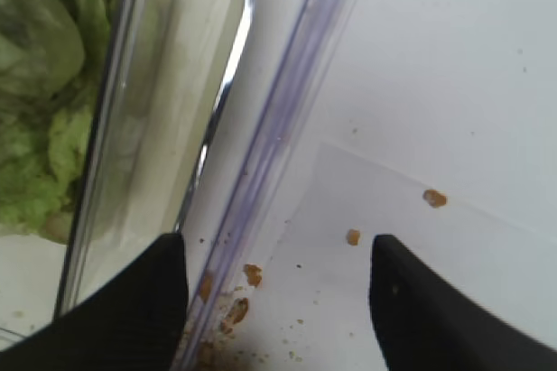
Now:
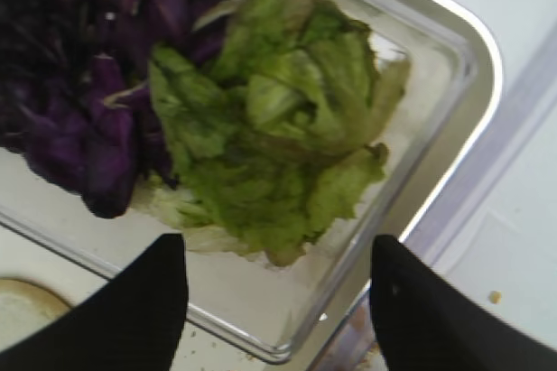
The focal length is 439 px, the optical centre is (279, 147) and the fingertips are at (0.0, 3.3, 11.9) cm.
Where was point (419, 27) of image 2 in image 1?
out of view
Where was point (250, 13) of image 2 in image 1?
out of view
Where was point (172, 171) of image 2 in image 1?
out of view
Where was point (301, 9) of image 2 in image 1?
out of view
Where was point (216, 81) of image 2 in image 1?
out of view
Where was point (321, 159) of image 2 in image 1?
[39, 103]
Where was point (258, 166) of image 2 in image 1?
out of view
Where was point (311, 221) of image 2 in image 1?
[58, 185]
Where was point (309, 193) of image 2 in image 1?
[46, 150]
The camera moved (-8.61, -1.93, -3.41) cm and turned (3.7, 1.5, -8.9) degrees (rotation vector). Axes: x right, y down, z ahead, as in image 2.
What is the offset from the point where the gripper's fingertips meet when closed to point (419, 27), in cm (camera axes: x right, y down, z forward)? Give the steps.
Match in image 1: out of view, so can't triangulate
Depth by eye ≈ 17.7 cm
Right of the camera = (x − centre x) × depth / focal length = (419 − 279) × 17.7 / 439 = 5.6 cm
Down from the camera = (y − centre y) × depth / focal length = (27 − 147) × 17.7 / 439 = -4.8 cm
Offset = (right, down, depth) − fingertips = (5.6, -4.8, 17.7) − (0.0, 3.3, 11.9) = (5.6, -8.1, 5.8) cm
Would the fingertips close on that exact spot? no
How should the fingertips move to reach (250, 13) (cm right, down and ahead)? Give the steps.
Match in image 1: out of view, so can't triangulate
Depth by eye ≈ 15.5 cm
Right of the camera = (x − centre x) × depth / focal length = (250 − 279) × 15.5 / 439 = -1.0 cm
Down from the camera = (y − centre y) × depth / focal length = (13 − 147) × 15.5 / 439 = -4.7 cm
Offset = (right, down, depth) − fingertips = (-1.0, -4.7, 15.5) − (0.0, 3.3, 11.9) = (-1.0, -8.0, 3.6) cm
Would the fingertips close on that exact spot? no
